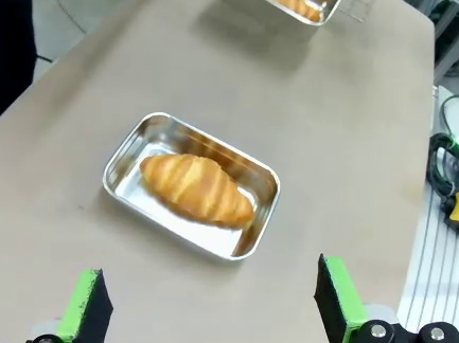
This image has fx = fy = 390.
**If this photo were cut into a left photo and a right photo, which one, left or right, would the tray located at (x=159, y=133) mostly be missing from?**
right

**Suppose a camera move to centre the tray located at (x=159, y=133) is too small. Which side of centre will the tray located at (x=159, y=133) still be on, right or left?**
left

